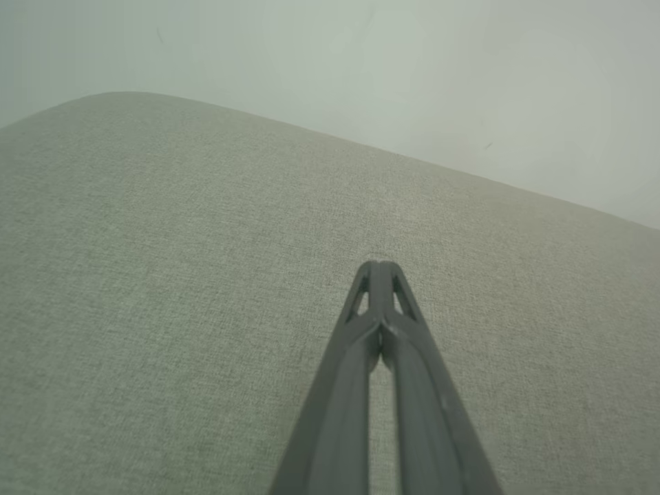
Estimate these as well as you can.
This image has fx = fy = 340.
> Give me the range from the camera to pixel x=56, y=241. Use mm. Just the number.
217
> If I'm looking through this camera, how far away is pixel x=247, y=334 (mm)? Just the number.
188
> Tell me which of pixel x=261, y=241 and pixel x=646, y=202 sits nearer to the lens.
pixel x=261, y=241
> How far away from the viewer does pixel x=558, y=211 sit (mm)? Just the number.
385
> closest to cam between pixel x=213, y=465 and pixel x=652, y=176?
pixel x=213, y=465
> Could you work out the distance between pixel x=247, y=334 and pixel x=558, y=211 (mm)? Just the number.
396
> I'm wondering how far pixel x=213, y=465 is from pixel x=652, y=176. Use mm. Just the number.
861
